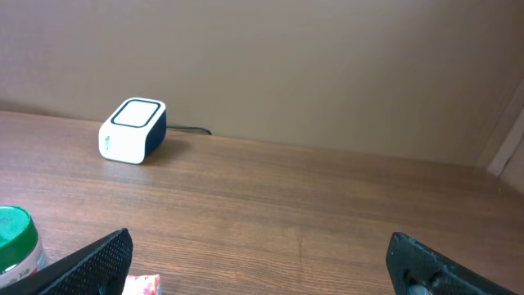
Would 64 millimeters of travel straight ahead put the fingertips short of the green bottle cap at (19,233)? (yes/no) Yes.
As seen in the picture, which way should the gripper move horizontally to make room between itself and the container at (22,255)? Right.
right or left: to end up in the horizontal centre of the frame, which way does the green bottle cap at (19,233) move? Right.
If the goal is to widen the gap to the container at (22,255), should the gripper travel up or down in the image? Up.
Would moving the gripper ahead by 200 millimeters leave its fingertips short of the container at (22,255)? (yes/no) No.
